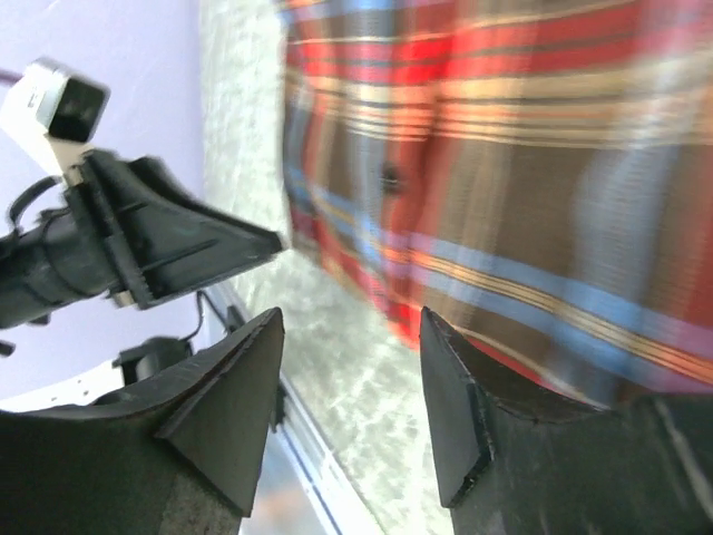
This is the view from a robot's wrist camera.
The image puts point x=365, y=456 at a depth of 339 mm.
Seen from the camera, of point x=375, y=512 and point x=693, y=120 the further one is point x=375, y=512.
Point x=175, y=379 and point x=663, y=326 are 132 mm apart.
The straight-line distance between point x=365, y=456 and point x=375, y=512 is 43 mm.
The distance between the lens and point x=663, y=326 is 128 mm.
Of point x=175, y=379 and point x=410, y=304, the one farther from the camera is point x=410, y=304.
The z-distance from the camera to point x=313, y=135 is 276 mm.
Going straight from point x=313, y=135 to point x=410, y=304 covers 135 mm.
